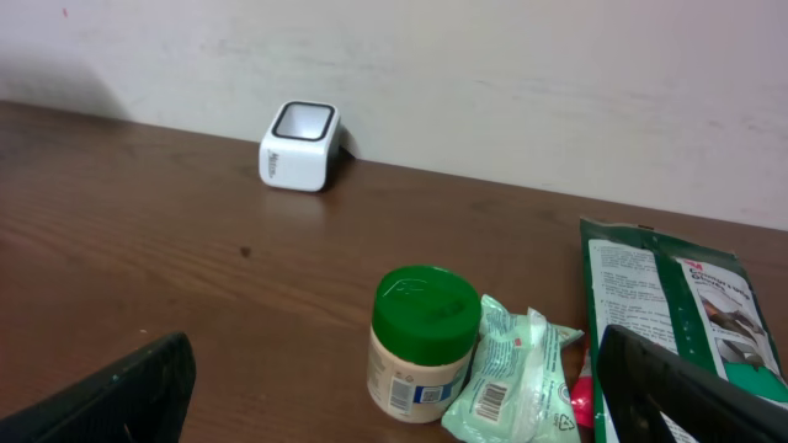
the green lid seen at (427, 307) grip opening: 6.0 centimetres
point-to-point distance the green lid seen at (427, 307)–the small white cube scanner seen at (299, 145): 33.4 centimetres
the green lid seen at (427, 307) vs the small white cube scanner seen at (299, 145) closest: the green lid
